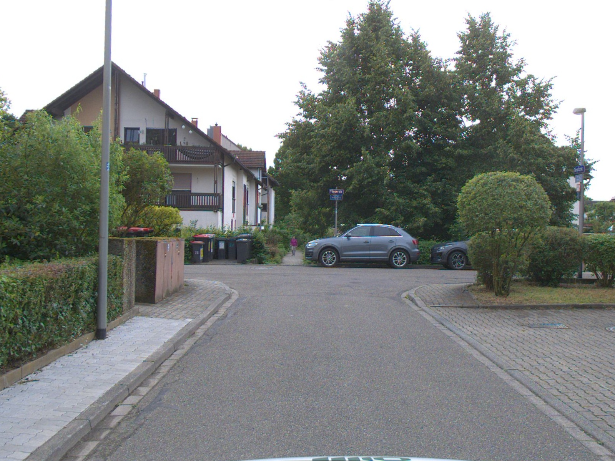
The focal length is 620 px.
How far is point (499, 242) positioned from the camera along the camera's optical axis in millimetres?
12204

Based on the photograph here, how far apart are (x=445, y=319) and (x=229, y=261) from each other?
17.2 meters

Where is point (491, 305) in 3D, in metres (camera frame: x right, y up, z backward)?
(3.60, -1.40, -12.04)

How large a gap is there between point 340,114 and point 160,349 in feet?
66.4

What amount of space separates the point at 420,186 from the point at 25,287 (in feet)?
77.8

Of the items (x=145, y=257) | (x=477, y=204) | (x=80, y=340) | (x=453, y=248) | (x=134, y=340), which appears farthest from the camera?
(x=453, y=248)

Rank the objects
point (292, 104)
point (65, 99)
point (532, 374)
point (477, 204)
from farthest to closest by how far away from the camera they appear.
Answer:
point (65, 99)
point (292, 104)
point (477, 204)
point (532, 374)

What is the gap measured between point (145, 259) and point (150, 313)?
122 centimetres

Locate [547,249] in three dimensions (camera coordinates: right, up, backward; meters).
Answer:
(5.93, -0.44, -15.17)

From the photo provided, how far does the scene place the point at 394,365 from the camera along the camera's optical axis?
22.4 feet

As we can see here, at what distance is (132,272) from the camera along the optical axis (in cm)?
964

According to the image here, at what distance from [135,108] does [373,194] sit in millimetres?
20969

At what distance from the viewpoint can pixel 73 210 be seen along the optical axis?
822 cm

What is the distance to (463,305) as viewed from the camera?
12082mm

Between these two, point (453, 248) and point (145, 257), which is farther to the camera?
point (453, 248)

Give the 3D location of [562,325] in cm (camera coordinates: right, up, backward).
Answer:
(426, -151, -1021)

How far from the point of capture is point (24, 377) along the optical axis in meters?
5.83

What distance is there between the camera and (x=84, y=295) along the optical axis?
24.0ft

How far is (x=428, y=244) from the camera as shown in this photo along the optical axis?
25.1m

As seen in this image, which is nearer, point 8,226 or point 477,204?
point 8,226

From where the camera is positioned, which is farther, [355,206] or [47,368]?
[355,206]

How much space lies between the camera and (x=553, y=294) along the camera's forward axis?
13641 mm

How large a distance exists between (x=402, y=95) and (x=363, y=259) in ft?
23.7
